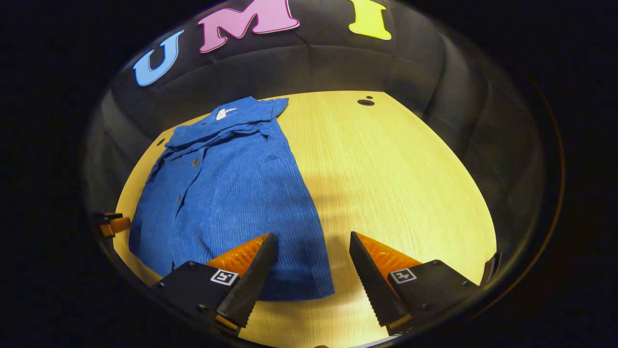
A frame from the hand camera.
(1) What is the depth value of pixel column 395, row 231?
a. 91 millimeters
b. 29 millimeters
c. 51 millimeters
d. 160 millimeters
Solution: d
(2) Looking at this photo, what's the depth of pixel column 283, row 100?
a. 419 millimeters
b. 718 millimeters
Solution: a
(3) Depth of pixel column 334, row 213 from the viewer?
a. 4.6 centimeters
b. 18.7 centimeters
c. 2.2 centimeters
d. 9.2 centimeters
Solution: b
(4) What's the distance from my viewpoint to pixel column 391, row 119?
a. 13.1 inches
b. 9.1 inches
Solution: a
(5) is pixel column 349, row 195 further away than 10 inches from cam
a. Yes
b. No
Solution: b
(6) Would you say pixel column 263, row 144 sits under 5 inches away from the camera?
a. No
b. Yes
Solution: a
